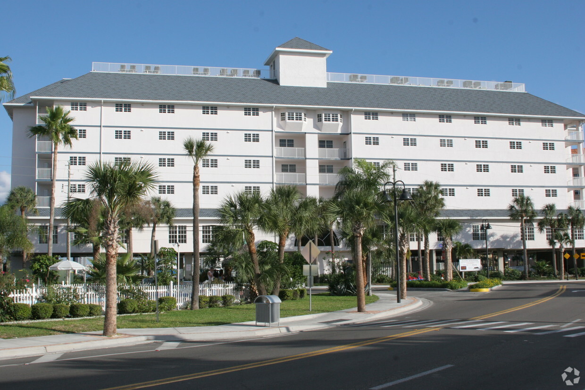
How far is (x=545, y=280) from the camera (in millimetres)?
55875

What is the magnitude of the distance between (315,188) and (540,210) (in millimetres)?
27457

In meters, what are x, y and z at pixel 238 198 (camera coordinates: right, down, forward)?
(-2.68, 0.19, 26.30)

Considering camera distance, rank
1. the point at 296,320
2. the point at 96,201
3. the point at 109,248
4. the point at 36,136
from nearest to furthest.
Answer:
the point at 109,248 → the point at 296,320 → the point at 96,201 → the point at 36,136

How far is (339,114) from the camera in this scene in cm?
5850

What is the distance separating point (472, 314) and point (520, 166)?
155ft

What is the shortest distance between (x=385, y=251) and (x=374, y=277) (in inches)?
650

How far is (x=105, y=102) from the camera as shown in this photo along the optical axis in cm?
5328

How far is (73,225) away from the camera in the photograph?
163 ft

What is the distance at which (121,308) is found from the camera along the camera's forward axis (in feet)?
73.7

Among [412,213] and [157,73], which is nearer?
[412,213]

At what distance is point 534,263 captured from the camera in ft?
216

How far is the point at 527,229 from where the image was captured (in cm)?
6284

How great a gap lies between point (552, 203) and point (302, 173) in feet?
99.9

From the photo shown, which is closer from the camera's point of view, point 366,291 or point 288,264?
point 288,264

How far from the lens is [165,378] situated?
32.3 ft

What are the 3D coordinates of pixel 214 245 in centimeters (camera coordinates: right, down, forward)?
(-490, 317, 3297)

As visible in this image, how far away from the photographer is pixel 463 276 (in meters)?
55.5

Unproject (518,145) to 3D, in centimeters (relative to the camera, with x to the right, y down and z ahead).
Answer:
(2726, -591, 6334)

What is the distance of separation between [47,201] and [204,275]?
19744 mm

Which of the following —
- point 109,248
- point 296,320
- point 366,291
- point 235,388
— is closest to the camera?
point 235,388

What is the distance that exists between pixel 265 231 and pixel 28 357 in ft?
49.0

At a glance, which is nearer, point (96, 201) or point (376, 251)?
point (96, 201)
